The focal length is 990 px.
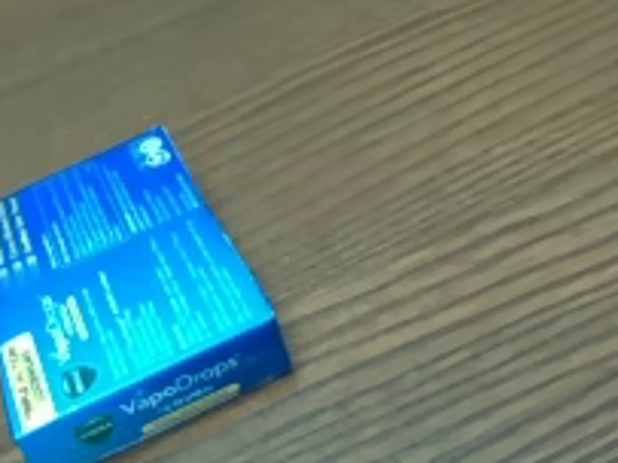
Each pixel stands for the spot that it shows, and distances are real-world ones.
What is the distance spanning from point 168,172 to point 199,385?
3.43 inches

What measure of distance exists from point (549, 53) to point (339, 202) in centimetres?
10.8

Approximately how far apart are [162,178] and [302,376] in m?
0.088

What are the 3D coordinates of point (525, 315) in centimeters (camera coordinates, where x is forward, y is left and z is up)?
(30.5, -6.4, -2.5)

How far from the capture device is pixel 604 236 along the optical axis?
321 mm

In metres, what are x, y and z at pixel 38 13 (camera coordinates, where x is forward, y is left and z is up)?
(0.518, 0.146, 0.117)

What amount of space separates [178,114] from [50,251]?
115 millimetres

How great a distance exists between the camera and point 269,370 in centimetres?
30.1

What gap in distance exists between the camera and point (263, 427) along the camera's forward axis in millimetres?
296

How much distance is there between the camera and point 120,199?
33.9cm

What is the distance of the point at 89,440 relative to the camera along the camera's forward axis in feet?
0.940

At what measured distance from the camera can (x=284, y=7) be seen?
463 mm

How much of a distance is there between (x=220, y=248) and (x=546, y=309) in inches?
3.98

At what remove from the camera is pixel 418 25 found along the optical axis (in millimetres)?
428

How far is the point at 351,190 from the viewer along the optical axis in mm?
363

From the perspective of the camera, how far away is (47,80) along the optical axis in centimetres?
46.6

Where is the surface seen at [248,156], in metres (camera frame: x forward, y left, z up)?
(0.389, 0.025, 0.030)

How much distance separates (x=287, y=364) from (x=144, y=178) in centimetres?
8.9
